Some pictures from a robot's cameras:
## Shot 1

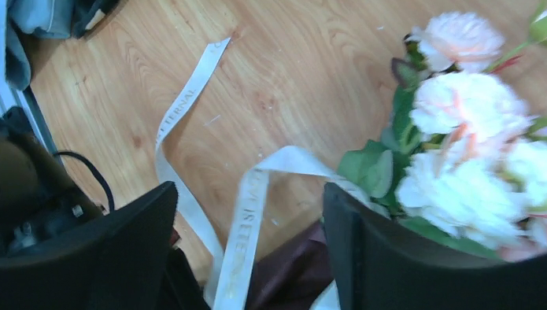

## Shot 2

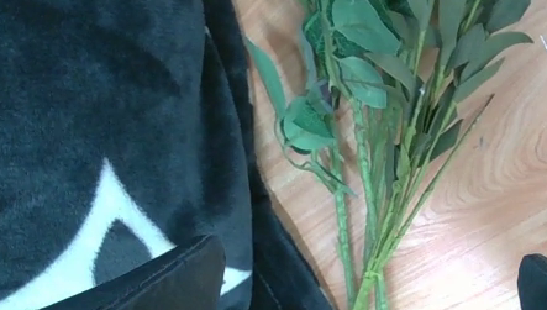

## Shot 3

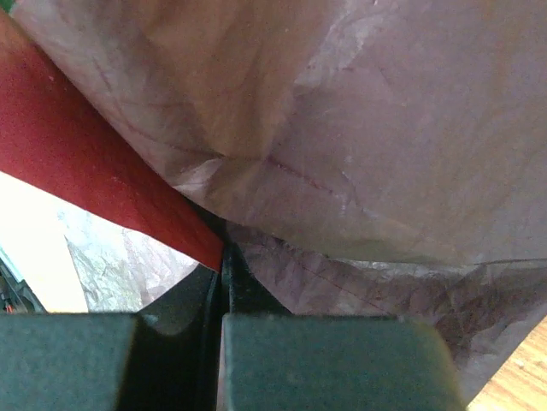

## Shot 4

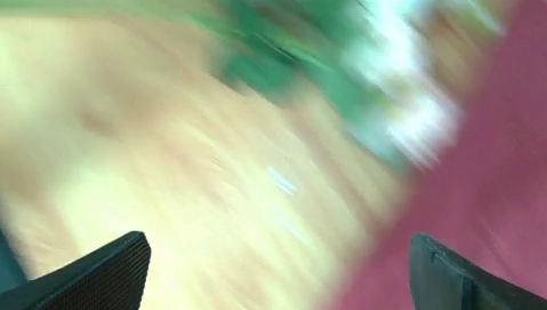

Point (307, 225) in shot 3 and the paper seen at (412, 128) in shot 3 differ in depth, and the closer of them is the paper seen at (412, 128) in shot 3.
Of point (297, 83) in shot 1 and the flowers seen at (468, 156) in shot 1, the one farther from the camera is point (297, 83) in shot 1.
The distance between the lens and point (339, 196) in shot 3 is 13.1 cm.
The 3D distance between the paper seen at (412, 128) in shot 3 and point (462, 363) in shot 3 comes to 8.2 cm.
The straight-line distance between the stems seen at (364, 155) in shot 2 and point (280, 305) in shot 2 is 12.9 cm.
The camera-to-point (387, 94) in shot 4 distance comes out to 35.2 cm.
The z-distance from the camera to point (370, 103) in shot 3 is 11.9 cm.
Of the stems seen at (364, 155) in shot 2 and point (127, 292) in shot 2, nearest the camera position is point (127, 292) in shot 2.
